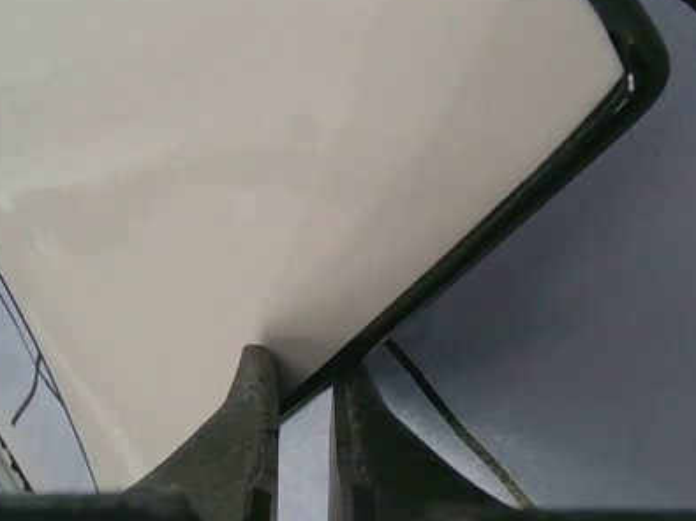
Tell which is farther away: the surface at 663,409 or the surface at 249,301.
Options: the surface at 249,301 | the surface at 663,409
the surface at 249,301

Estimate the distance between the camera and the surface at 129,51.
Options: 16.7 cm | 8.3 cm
16.7 cm

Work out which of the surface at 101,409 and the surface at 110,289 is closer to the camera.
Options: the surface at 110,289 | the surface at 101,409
the surface at 110,289

